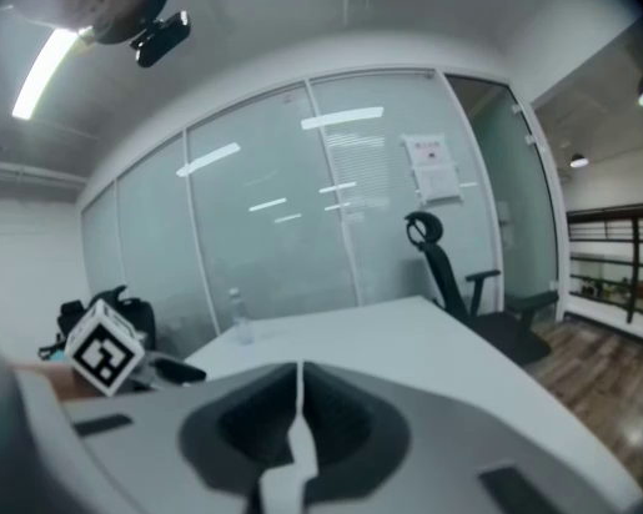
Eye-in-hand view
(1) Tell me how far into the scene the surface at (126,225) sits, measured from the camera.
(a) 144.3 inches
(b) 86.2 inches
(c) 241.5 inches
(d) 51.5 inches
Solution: d
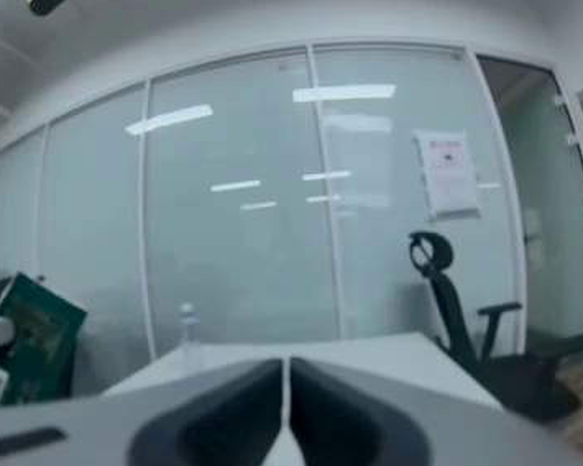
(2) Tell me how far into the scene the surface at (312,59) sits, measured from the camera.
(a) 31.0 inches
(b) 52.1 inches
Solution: b
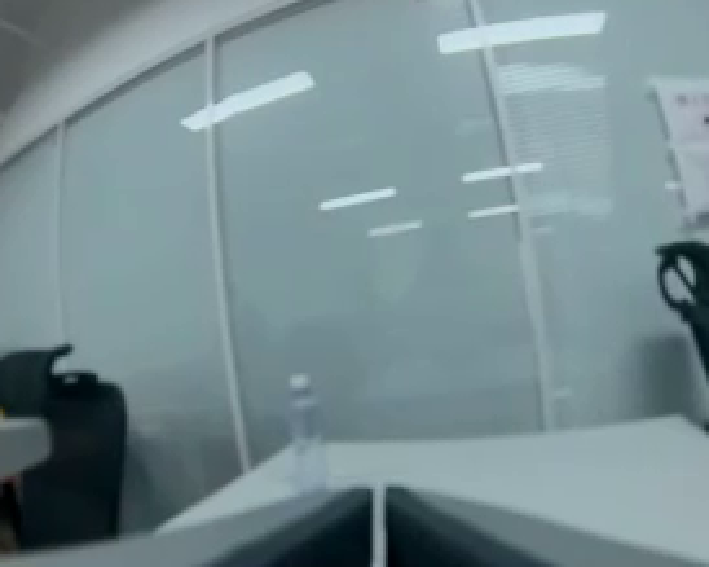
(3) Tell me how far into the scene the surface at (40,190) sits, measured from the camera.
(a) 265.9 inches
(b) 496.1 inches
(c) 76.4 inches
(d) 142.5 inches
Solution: c
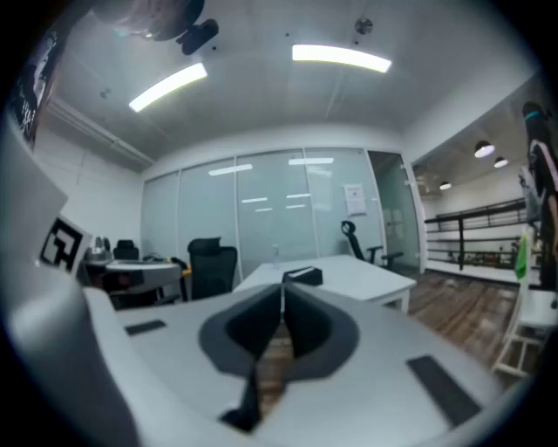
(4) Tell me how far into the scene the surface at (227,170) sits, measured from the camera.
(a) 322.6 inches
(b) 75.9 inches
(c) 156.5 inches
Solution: b
